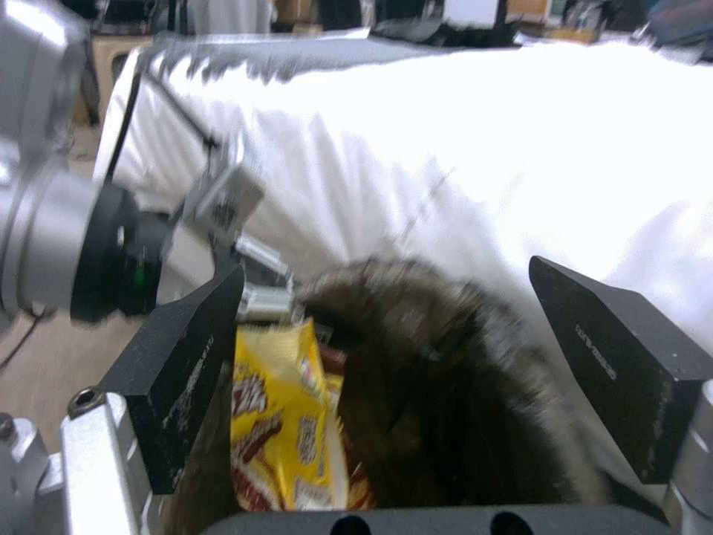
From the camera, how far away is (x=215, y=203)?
22.3cm

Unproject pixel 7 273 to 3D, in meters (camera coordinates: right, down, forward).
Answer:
(-0.176, 0.002, 0.179)

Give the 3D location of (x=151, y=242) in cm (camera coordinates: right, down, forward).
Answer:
(-12.3, -1.1, 21.3)

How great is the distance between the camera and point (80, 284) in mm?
194

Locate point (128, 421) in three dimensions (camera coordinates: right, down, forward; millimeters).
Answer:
(-47, 24, 73)

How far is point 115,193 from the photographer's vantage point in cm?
20.8

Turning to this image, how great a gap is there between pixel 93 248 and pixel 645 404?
239 mm

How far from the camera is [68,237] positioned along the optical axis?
188 mm

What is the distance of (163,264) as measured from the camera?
8.25 inches

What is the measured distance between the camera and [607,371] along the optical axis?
91 mm

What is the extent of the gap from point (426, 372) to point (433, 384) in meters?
0.01

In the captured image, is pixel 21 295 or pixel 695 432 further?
pixel 21 295

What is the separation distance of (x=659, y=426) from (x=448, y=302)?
21.4cm

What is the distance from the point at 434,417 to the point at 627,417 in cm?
25.9

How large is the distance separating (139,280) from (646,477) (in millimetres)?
234

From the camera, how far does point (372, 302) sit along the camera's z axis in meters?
0.30

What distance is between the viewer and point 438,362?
309 mm

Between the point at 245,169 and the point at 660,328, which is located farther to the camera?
the point at 245,169

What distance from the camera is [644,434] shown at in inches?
3.15

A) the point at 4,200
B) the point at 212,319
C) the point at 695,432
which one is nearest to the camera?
the point at 695,432

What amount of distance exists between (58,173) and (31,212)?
0.074ft

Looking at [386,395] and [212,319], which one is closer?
[212,319]

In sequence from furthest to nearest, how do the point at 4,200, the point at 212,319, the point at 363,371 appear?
the point at 363,371 > the point at 4,200 > the point at 212,319
